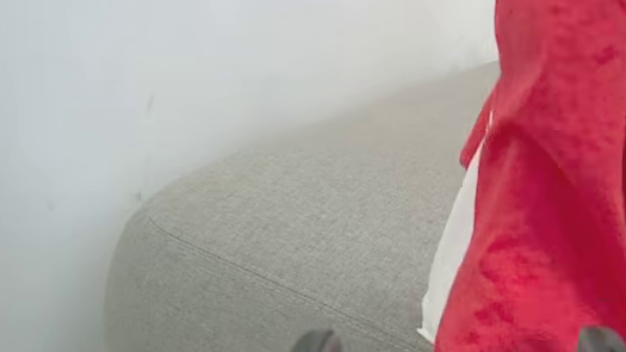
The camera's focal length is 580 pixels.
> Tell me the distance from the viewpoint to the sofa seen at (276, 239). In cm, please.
In this image, the depth of the sofa seen at (276, 239) is roughly 45.8 centimetres.
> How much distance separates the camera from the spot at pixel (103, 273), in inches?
Seen from the camera, the spot at pixel (103, 273) lies at a depth of 26.6 inches.
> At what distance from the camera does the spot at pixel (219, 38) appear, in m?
Relative to the camera, the spot at pixel (219, 38) sits at a depth of 0.722 metres.
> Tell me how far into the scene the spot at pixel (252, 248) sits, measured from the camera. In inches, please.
From where the picture was taken, the spot at pixel (252, 248) is about 18.0 inches away.
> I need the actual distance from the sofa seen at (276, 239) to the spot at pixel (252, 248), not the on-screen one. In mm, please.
Between the sofa seen at (276, 239) and the spot at pixel (252, 248), the distance is 19 millimetres.
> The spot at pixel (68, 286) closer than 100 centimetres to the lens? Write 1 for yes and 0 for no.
1
